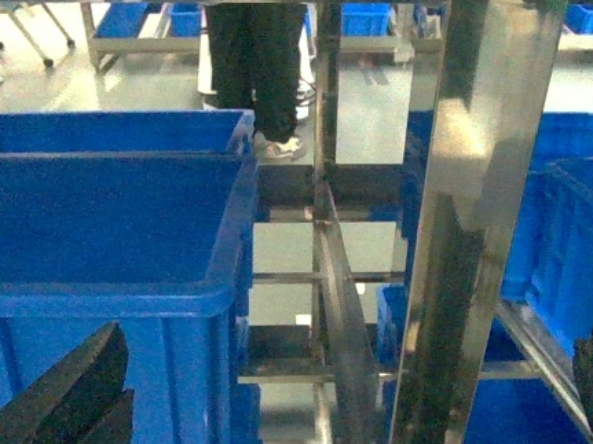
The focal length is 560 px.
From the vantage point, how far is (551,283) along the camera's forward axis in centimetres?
57.3

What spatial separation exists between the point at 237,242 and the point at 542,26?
0.269 metres

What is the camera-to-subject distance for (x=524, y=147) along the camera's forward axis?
0.199 meters

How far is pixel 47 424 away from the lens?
78 millimetres

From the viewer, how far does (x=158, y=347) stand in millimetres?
351

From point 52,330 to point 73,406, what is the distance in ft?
0.952

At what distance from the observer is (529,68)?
181 mm

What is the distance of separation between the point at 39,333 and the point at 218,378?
0.118m

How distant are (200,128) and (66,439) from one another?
900 mm

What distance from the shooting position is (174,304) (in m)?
0.326

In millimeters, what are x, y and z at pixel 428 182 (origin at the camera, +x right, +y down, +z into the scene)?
(49, -15, 206)

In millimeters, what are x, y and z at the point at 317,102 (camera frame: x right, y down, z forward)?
(36, -206, 953)

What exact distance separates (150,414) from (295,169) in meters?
0.701

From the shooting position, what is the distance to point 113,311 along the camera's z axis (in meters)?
0.328

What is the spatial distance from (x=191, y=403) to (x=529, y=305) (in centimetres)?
43.6

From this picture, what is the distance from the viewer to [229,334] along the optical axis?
1.285 ft

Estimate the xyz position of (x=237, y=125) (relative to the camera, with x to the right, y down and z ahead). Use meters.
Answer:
(-0.092, -0.151, 0.873)

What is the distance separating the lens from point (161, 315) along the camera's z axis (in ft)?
1.081
